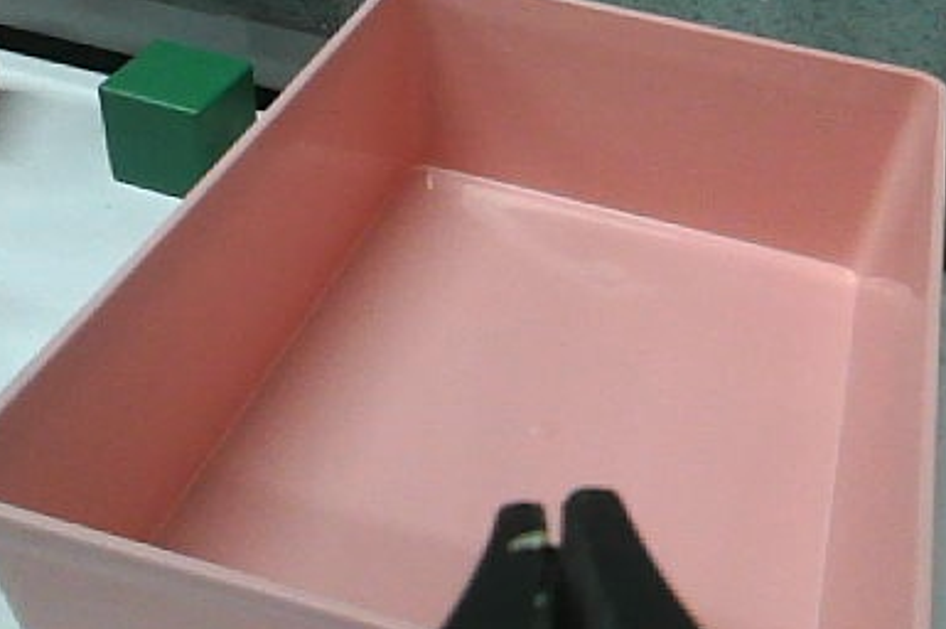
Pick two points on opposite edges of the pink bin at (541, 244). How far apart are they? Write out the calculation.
Real size ≈ 25.4 cm
Opposite edges: (35, 361), (933, 394)
Size in the image = √((933 - 35)² + (394 - 361)²) = 899 px
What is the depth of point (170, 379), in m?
0.390
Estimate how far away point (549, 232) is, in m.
0.554
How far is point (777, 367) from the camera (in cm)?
50.0
